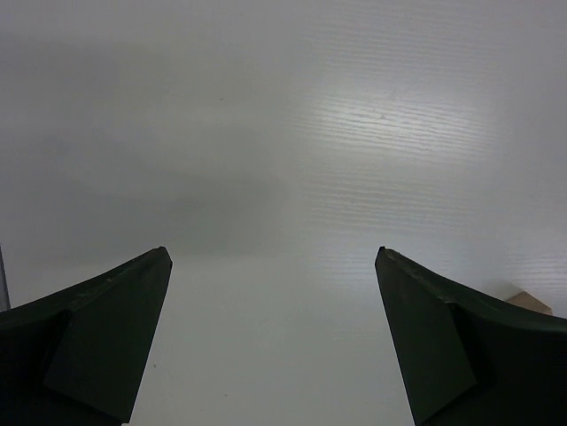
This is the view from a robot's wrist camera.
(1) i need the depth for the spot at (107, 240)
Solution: Approx. 26.2cm
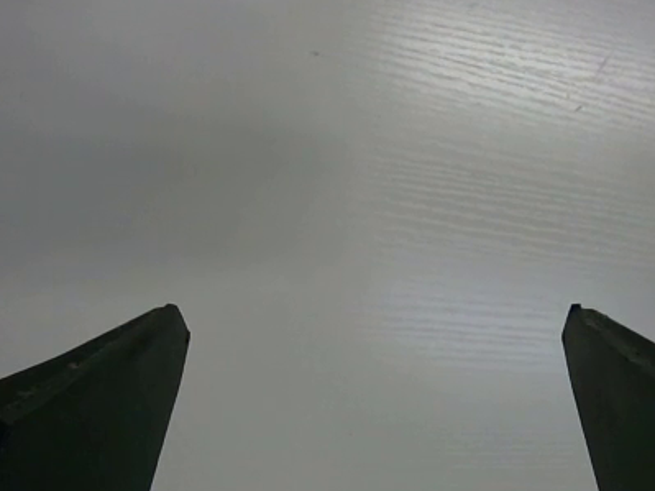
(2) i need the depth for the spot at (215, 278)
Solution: Approx. 28.4cm
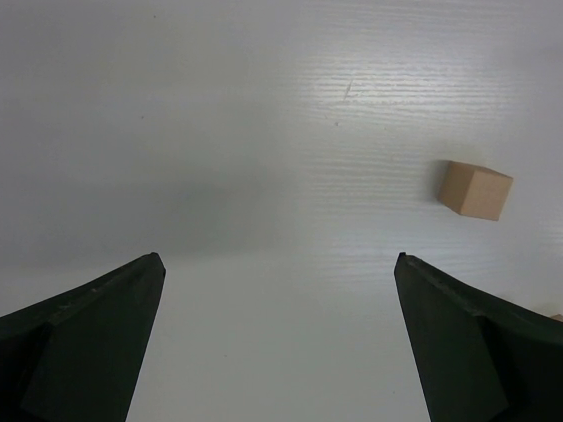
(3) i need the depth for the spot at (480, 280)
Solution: Approx. 29.7cm
